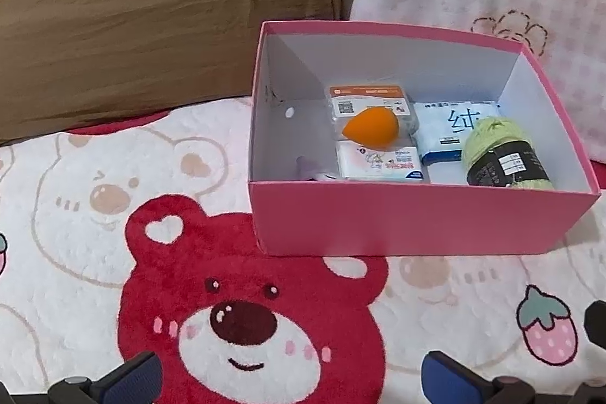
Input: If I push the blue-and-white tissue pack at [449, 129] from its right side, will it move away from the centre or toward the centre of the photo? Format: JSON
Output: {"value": "toward the centre"}
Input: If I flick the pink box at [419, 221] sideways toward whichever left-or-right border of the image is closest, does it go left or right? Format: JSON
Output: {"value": "right"}
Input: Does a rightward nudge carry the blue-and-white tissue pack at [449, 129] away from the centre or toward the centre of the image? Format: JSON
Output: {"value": "away from the centre"}
